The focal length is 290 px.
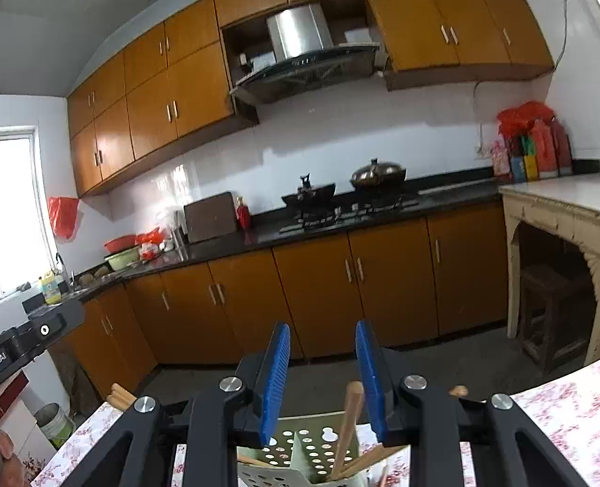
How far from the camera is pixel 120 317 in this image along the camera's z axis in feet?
5.300

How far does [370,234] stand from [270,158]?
0.955m

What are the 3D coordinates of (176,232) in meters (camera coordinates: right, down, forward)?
(-0.949, -0.091, 2.091)

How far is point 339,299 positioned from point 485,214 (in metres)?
0.844

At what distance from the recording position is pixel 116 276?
1.758 metres

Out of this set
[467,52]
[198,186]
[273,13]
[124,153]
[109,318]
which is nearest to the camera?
[467,52]

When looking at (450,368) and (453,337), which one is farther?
(453,337)

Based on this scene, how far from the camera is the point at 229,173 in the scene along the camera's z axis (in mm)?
1986

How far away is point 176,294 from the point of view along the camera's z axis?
1624mm

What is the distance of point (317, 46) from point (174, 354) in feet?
7.068

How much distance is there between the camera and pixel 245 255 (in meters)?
1.468

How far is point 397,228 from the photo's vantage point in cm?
128.3

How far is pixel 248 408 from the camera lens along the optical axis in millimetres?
68

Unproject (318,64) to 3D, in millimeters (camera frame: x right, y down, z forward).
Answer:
(76, -940, 1311)

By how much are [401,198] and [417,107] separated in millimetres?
654

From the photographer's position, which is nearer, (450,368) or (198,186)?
(450,368)

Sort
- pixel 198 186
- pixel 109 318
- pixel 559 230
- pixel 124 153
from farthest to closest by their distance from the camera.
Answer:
pixel 198 186 → pixel 124 153 → pixel 109 318 → pixel 559 230

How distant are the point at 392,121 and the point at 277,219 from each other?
1002 millimetres

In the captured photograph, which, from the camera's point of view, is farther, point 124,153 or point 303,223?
point 124,153

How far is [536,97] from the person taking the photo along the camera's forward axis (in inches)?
53.17

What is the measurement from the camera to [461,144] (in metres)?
1.608

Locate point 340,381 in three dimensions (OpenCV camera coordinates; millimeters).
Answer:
(196, 704, 1349)

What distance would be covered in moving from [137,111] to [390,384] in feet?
7.118
